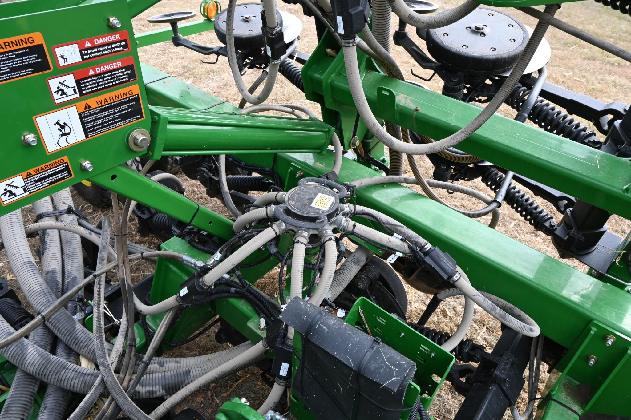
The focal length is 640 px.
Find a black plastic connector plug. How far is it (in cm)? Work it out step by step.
Position in the image: (440, 264)
Opposite edges: (425, 252), (457, 279)
Size in the image = √((457 − 425)² + (279 − 252)²) = 42 px
True size ≈ 9.3 cm
Distance = focal length × true size ÷ size in the image = 640 × 9.3 ÷ 42 = 141.7 cm
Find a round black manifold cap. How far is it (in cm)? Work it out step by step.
Position in the image: (479, 43)
Opposite edges: (427, 48), (528, 37)
Size in the image = √((528 − 427)² + (48 − 37)²) = 102 px
True size ≈ 28.3 cm
Distance = focal length × true size ÷ size in the image = 640 × 28.3 ÷ 102 = 177.6 cm
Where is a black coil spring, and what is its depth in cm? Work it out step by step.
Position in the image: (550, 116)
Opposite edges: (510, 94), (592, 140)
Size in the image = √((592 − 510)² + (140 − 94)²) = 94 px
True size ≈ 27.0 cm
Distance = focal length × true size ÷ size in the image = 640 × 27.0 ÷ 94 = 183.8 cm
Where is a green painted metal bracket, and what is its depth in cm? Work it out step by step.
Position in the image: (233, 133)
Opposite edges: (151, 132), (332, 135)
Size in the image = √((332 − 151)² + (135 − 132)²) = 181 px
True size ≈ 43.6 cm
Distance = focal length × true size ÷ size in the image = 640 × 43.6 ÷ 181 = 154.2 cm
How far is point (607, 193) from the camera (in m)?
1.395
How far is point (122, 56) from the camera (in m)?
1.236
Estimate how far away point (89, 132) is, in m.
1.244
